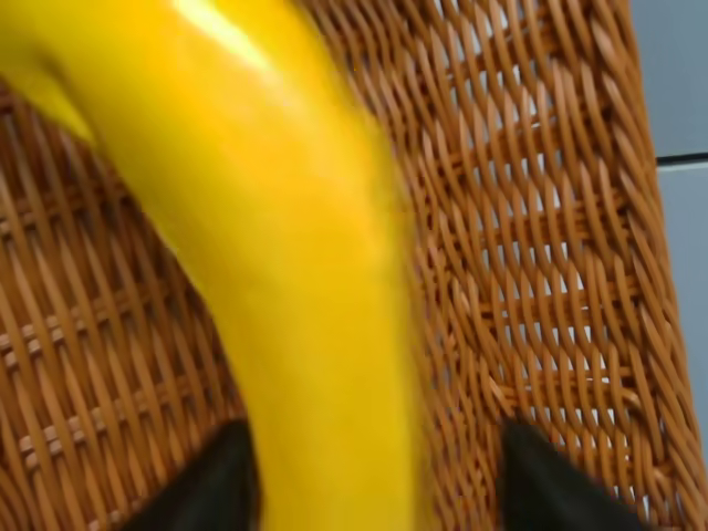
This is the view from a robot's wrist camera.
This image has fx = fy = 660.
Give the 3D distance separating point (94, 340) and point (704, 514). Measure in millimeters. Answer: 181mm
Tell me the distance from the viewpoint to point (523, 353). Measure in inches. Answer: 8.4in
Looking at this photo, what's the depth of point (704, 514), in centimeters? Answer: 20.2cm
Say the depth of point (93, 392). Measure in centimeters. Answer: 15.8cm
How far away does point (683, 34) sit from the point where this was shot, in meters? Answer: 0.341m
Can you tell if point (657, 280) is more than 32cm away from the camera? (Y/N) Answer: N
